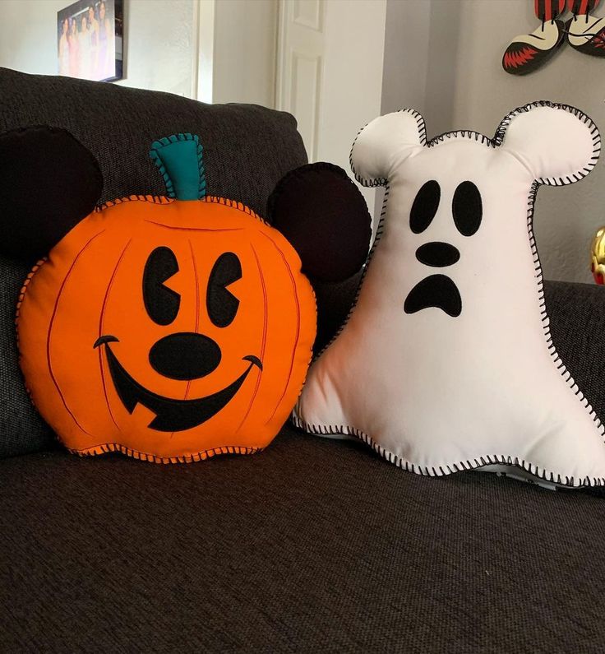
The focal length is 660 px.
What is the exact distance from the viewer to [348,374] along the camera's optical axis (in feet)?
2.60

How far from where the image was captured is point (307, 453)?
30.8 inches

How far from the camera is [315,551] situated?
1.82 feet

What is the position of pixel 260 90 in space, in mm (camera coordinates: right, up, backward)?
(-155, 886, -2453)

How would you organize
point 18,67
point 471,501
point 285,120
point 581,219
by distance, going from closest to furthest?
point 471,501 → point 285,120 → point 581,219 → point 18,67

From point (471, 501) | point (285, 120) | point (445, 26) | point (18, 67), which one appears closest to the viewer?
point (471, 501)

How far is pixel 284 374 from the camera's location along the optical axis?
0.77 metres

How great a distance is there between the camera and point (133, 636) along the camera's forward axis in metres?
0.44

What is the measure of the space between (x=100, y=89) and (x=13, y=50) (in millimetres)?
3996

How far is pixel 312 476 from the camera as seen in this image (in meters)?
0.71

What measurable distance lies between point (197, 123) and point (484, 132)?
1753mm

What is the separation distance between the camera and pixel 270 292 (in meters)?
0.75

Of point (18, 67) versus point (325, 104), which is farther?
point (18, 67)

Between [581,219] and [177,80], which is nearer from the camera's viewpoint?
[581,219]

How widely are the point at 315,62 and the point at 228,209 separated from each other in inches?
72.8

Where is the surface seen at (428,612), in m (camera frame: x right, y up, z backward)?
(0.09, -0.21, -0.48)

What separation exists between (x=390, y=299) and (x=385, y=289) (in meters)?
0.02

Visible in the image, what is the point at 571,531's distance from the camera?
2.06ft

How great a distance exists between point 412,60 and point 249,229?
211 centimetres

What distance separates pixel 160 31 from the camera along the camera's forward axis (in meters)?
2.83

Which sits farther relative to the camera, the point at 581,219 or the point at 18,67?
the point at 18,67

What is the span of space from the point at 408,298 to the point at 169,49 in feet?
7.85

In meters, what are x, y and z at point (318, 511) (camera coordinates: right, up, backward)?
(0.02, -0.18, -0.63)
